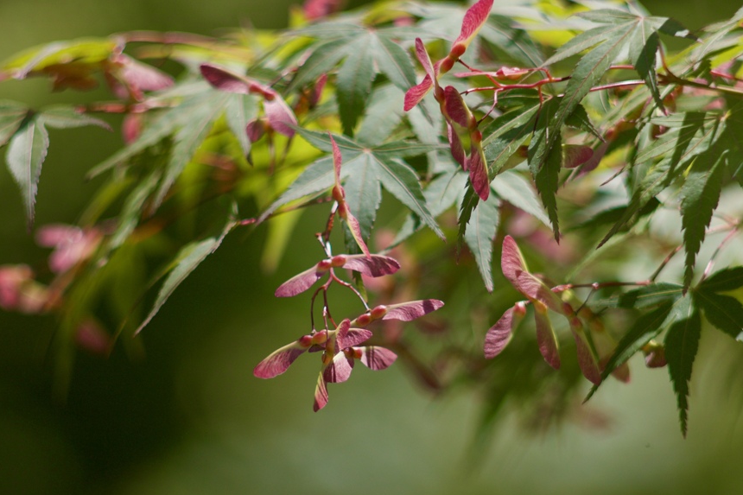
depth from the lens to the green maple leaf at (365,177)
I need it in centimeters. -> About 23.4 centimeters from the camera.
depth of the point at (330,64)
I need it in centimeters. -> About 25.5 centimeters from the camera.
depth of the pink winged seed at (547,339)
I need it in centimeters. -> About 21.7 centimeters from the camera.
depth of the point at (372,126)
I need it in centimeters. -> About 24.9 centimeters from the camera.
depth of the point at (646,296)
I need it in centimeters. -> About 23.4 centimeters from the camera.
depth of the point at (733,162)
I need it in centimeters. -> About 21.0 centimeters from the camera.
